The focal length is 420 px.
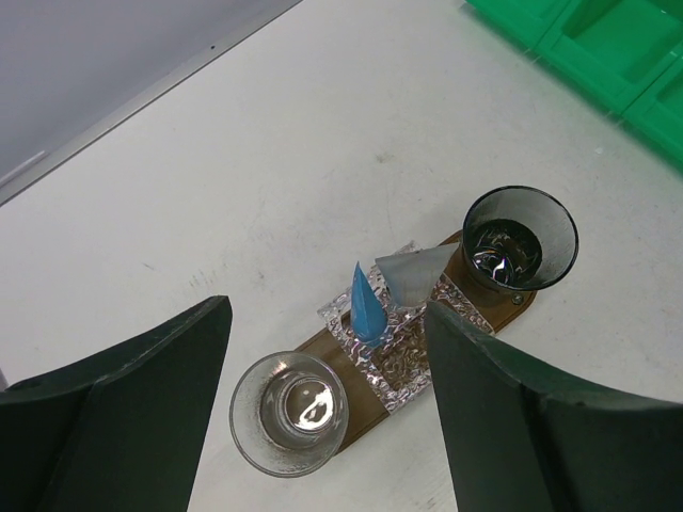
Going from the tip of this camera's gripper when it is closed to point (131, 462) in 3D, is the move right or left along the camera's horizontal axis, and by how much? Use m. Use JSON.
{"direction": "left", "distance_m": 0.036}

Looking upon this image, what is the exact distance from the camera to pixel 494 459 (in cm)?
8.0

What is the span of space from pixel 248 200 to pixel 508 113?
1.051 ft

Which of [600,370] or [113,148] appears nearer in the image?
[600,370]

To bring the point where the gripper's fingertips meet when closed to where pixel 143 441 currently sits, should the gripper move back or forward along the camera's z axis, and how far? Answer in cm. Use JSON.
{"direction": "back", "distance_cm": 6.2}

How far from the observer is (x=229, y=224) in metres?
0.480

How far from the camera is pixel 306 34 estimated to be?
548 millimetres

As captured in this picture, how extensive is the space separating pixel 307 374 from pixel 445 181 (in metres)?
0.259

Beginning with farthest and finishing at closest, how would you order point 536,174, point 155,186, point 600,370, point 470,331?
point 155,186 → point 536,174 → point 600,370 → point 470,331

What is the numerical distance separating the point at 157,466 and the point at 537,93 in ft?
1.780

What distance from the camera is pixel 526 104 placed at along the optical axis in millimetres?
489

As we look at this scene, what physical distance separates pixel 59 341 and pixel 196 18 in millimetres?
430

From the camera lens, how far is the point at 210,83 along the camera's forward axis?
1.771 feet

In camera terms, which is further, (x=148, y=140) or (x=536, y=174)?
(x=148, y=140)

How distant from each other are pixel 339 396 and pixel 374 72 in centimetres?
40.3

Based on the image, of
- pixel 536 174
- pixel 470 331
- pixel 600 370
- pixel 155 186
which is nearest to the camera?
pixel 470 331

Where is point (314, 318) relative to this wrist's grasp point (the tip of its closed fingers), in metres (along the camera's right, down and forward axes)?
(-0.021, 0.043, 0.290)

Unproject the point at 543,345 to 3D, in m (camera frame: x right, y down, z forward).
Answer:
(0.201, 0.083, 0.411)

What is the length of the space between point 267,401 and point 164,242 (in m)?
0.241

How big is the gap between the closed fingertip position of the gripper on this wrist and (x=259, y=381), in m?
0.189

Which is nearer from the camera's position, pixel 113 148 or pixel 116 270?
pixel 116 270

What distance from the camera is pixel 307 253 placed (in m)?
0.461

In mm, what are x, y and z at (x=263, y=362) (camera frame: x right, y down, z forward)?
(-54, 71, 296)

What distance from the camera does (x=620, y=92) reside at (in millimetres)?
437

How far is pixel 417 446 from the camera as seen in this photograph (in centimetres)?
39.5

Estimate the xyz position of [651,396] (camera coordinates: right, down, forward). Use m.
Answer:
(0.293, 0.127, 0.389)

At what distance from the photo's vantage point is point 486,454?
85mm
